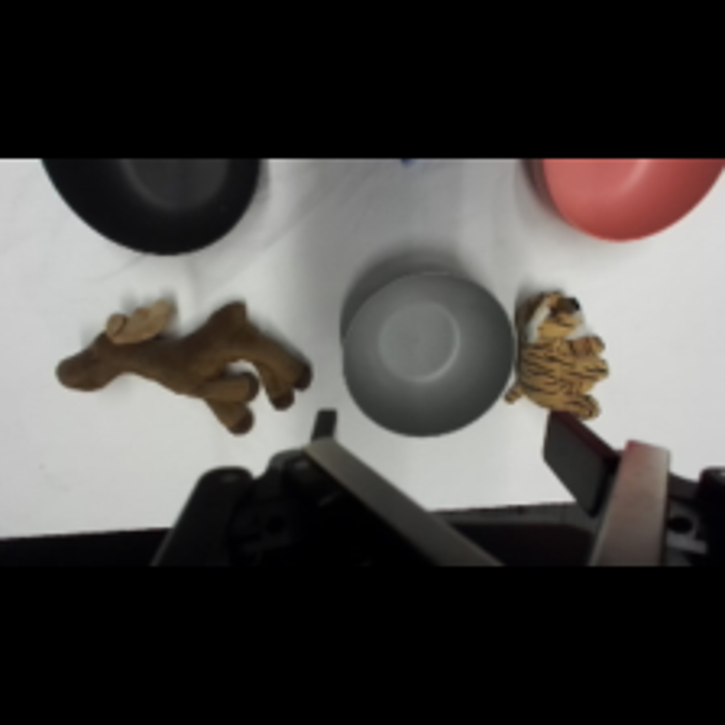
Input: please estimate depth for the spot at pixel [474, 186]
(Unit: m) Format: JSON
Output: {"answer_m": 0.394}
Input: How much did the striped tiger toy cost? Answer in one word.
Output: Unknown
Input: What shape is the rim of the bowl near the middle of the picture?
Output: Round, like a circle
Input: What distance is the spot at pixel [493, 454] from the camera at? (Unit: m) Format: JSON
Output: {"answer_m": 0.498}
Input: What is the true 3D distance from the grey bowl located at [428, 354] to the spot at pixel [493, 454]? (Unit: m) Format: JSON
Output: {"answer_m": 0.166}
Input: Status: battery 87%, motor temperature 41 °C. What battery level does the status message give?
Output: The battery level is 87%.
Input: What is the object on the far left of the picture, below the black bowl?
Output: It is a brown stuffed toy animal that looks like a moose.
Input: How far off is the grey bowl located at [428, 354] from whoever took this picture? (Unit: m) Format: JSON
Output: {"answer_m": 0.443}
